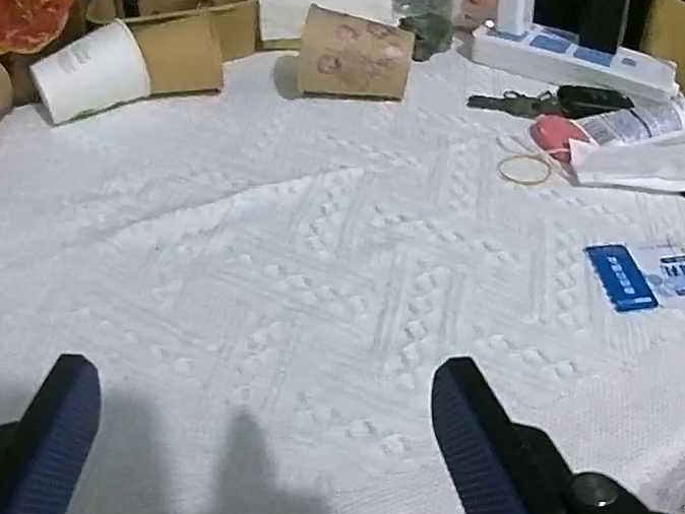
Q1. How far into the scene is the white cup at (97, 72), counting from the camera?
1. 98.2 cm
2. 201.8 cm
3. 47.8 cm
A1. 3

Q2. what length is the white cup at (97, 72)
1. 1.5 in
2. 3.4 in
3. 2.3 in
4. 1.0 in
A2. 2

